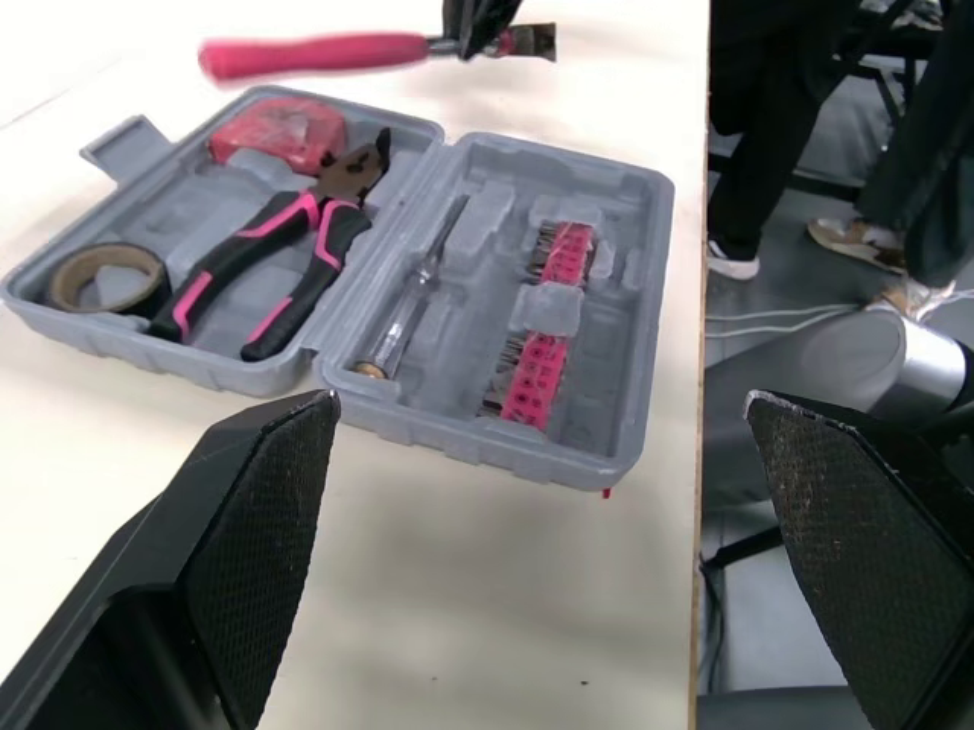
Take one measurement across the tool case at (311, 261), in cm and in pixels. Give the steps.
True span ≈ 24.8 cm
Edge pixels: (88, 212), (656, 338)
Span in the image = √((656 - 88)² + (338 - 212)²) = 582 px
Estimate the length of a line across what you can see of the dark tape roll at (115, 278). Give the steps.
True span ≈ 4.3 cm
Edge pixels: (53, 274), (168, 282)
Span in the image = √((168 - 53)² + (282 - 274)²) = 115 px
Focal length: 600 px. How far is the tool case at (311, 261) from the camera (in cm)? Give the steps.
Depth = focal length × true span / span in the image = 600 × 24.8 / 582 = 25.6 cm
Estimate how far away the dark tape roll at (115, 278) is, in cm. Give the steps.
Depth = focal length × true span / span in the image = 600 × 4.3 / 115 = 22.4 cm
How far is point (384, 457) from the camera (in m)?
0.209
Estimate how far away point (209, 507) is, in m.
0.063
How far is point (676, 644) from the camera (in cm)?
18.1
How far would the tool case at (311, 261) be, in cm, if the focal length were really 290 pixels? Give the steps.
Depth = focal length × true span / span in the image = 290 × 24.8 / 582 = 12.4 cm
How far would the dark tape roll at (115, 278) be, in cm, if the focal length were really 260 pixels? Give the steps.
Depth = focal length × true span / span in the image = 260 × 4.3 / 115 = 9.7 cm
